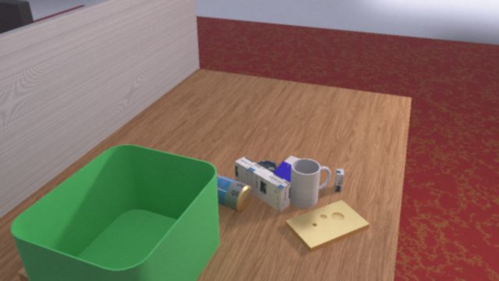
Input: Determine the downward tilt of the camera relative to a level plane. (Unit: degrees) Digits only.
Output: 30
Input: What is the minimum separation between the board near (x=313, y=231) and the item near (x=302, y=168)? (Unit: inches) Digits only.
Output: 1.0
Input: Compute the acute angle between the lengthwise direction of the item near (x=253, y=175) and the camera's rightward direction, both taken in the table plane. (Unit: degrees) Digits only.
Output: 46
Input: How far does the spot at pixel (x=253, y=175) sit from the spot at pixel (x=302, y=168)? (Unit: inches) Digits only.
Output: 4.9
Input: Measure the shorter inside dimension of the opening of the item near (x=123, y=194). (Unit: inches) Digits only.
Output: 10.0
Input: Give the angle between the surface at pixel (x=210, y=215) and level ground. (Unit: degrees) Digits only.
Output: 90
